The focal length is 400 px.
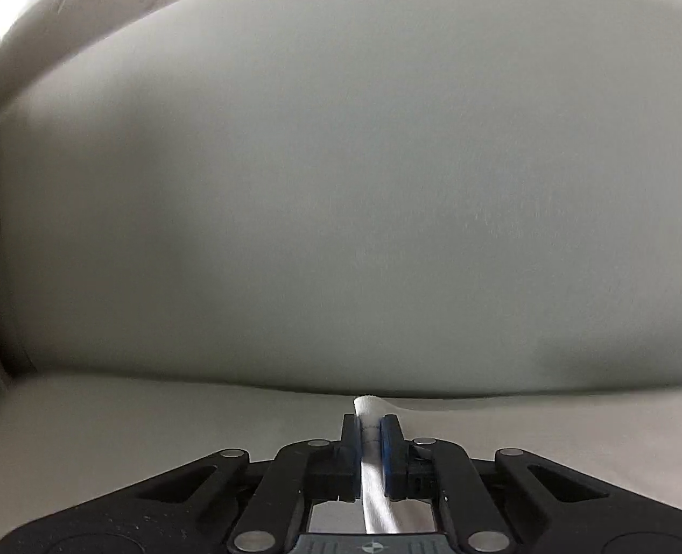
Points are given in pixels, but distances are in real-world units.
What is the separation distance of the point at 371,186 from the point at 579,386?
0.556 ft

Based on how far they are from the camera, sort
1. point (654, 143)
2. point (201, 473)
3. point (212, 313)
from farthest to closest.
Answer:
point (212, 313), point (654, 143), point (201, 473)

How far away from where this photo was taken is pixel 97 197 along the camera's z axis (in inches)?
10.12

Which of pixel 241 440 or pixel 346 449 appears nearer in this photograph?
pixel 346 449

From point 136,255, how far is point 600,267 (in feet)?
0.97

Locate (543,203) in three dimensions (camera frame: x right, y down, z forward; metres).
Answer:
(0.106, -0.042, 0.192)

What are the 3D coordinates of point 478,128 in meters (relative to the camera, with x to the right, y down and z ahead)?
(0.070, -0.081, 0.193)

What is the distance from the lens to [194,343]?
0.26 m

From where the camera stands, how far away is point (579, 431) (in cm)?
16.9

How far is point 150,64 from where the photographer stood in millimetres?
230

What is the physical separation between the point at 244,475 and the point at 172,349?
0.20 meters

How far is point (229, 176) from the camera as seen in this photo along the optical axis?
23.0 cm

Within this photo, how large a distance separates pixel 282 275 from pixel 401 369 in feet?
0.29

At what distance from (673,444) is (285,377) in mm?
237

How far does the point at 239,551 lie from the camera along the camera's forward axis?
0.171 ft

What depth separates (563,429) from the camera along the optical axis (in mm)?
172

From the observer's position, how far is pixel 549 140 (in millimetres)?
184

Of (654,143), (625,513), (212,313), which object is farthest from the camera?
(212,313)

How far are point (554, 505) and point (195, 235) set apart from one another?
23.7cm

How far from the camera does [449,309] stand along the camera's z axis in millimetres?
215

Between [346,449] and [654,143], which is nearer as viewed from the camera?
[346,449]

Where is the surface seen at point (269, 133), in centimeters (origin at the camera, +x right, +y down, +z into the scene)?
(-4.2, -8.4, 21.9)

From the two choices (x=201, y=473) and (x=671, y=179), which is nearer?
(x=201, y=473)
